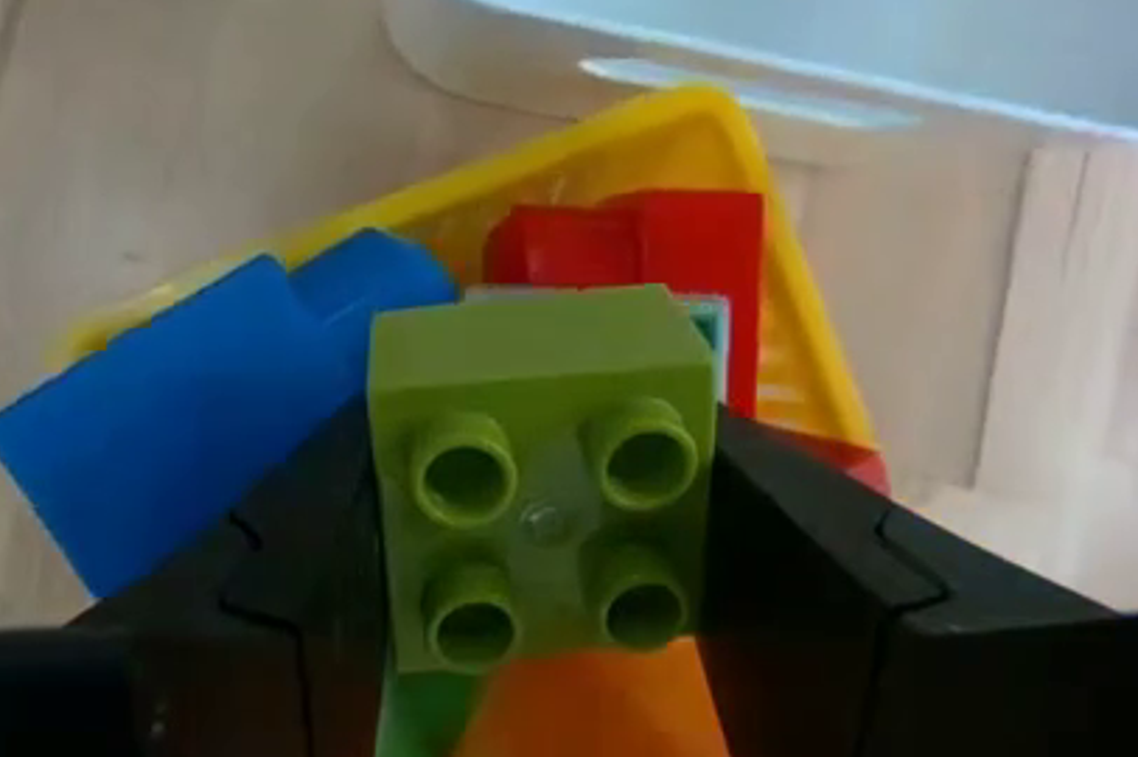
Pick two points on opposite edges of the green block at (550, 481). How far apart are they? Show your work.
Real size: about 3.5 cm
Endpoints: (532, 298), (568, 649)
Apparent size = sqrt((568 - 532)^2 + (649 - 298)^2) = 353 px
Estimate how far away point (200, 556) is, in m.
0.07
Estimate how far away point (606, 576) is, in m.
0.09
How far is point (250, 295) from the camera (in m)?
0.10
